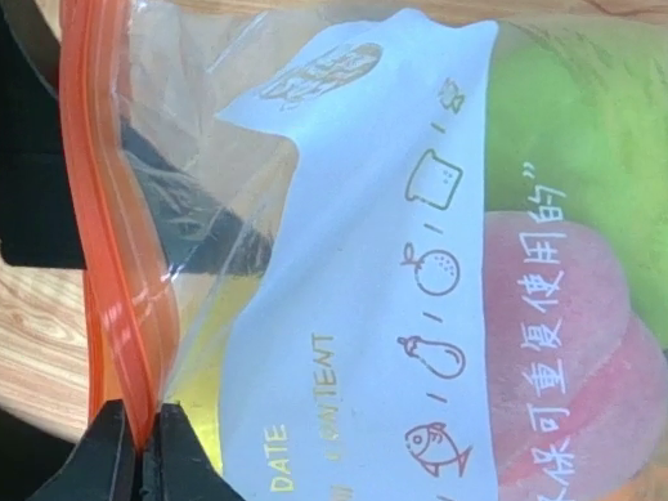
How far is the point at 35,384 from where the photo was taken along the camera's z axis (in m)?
0.386

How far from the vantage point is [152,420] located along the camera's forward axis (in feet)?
0.413

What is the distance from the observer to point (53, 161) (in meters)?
0.187

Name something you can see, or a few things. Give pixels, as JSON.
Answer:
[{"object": "orange zip strip", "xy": [108, 229]}]

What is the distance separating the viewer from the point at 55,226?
207mm

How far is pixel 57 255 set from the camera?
0.714 ft
